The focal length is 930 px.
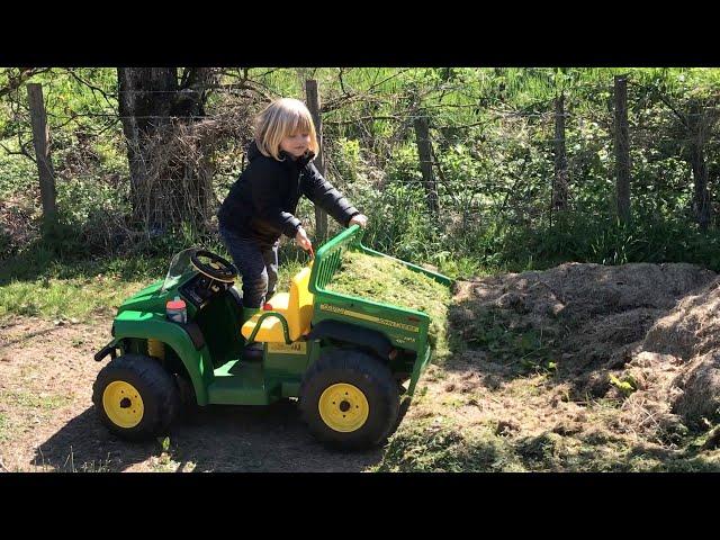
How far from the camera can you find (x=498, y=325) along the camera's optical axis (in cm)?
631

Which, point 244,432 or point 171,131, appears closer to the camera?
point 244,432

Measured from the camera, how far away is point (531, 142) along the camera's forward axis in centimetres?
841

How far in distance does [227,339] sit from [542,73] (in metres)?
5.63

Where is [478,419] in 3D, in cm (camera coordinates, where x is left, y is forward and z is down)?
(-63, 498, 80)

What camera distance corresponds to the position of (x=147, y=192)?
8594 mm

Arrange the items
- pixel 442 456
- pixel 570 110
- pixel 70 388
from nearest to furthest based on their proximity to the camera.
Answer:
1. pixel 442 456
2. pixel 70 388
3. pixel 570 110

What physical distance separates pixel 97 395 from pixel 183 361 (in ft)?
1.68

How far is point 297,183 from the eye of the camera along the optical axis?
211 inches

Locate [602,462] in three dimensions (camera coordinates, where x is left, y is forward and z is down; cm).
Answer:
(-114, 439, 91)

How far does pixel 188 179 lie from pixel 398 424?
429 centimetres

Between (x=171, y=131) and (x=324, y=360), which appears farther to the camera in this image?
(x=171, y=131)

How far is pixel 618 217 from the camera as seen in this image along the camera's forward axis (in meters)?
8.11

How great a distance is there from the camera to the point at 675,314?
18.4 ft

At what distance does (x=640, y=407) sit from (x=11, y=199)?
6685 millimetres

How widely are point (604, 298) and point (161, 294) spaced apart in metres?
3.03

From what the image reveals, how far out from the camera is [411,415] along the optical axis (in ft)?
17.0

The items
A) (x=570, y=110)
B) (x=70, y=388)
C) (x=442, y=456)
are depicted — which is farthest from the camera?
(x=570, y=110)

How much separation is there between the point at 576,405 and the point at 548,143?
3.76 metres

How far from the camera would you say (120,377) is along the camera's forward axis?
4.98m

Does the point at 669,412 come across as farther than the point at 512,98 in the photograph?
No

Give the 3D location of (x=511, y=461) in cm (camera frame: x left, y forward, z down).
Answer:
(-73, 449, 92)

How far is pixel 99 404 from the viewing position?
5.02 m
